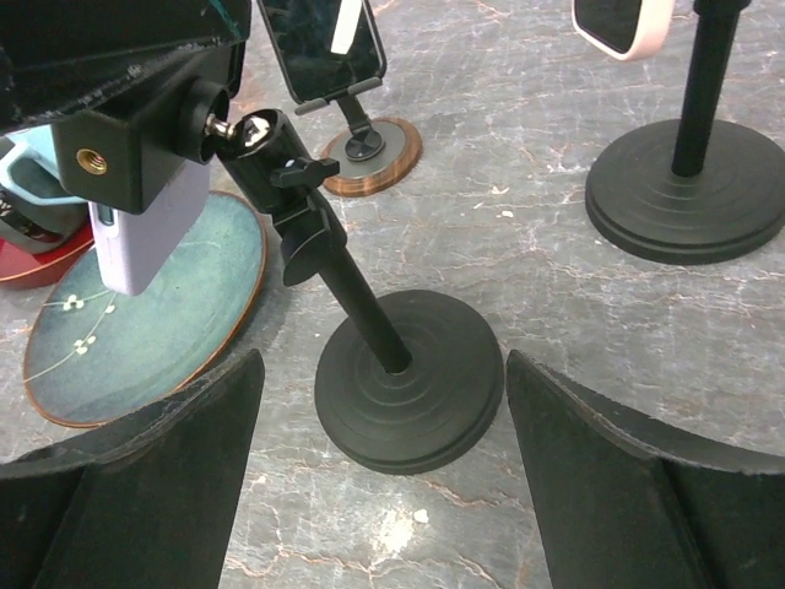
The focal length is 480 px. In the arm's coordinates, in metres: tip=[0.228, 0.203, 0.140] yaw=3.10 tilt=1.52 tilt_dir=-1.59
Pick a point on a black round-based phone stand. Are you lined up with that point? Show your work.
Black round-based phone stand: pixel (415, 420)
Spot straight below the gripper: (463, 479)
Offset right in the picture ~ -0.020 m
Offset up in the picture ~ 0.030 m
Picture right, in the arm's axes = (cos(yaw), sin(yaw)) = (cos(3.10), sin(3.10)) = (-0.999, 0.042)
Picture up, in the arm's axes = (-sin(yaw), cos(yaw)) = (-0.042, -0.999)
Move = offset right * picture right + offset up * picture up = -0.020 * (-0.999, 0.042) + 0.030 * (-0.042, -0.999) = (0.019, -0.031) m
Goal = tip + move = (0.228, 0.203) + (0.019, -0.031) = (0.247, 0.172) m
Length of the move = sqrt(0.019**2 + (-0.031)**2) = 0.036 m
Lined up (within 0.02 m)? 0.036 >= 0.02, so no
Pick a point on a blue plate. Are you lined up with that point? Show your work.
Blue plate: pixel (107, 352)
Spot straight below the gripper: (463, 479)
Offset right in the picture ~ -0.263 m
Offset up in the picture ~ 0.115 m
Picture right, in the arm's axes = (cos(yaw), sin(yaw)) = (cos(3.10), sin(3.10)) = (-0.999, 0.042)
Picture up, in the arm's axes = (-sin(yaw), cos(yaw)) = (-0.042, -0.999)
Move = offset right * picture right + offset up * picture up = -0.263 * (-0.999, 0.042) + 0.115 * (-0.042, -0.999) = (0.258, -0.126) m
Goal = tip + move = (0.228, 0.203) + (0.258, -0.126) = (0.486, 0.077) m
Length of the move = sqrt(0.258**2 + (-0.126)**2) = 0.287 m
Lined up (within 0.02 m)? 0.287 >= 0.02, so no
